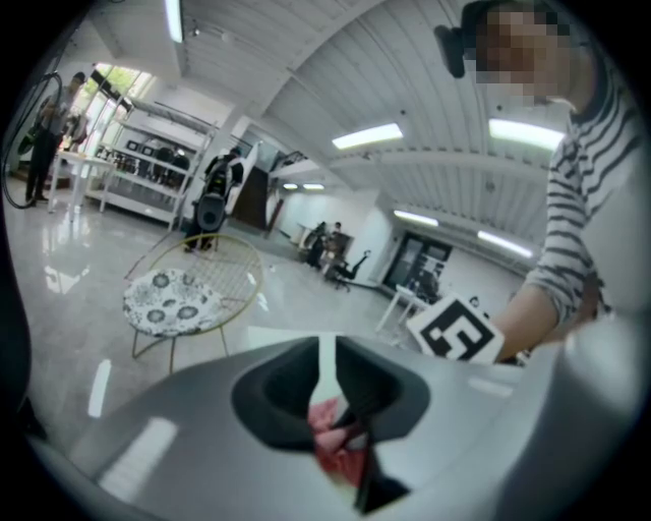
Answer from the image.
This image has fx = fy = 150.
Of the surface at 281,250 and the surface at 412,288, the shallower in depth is the surface at 412,288.
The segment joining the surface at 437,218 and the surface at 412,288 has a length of 2.15 m.
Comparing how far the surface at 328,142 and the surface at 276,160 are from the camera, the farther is the surface at 276,160.
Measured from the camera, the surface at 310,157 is 3.08 m away.
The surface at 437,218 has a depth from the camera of 3.15 m.
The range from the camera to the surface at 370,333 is 2.04 m.
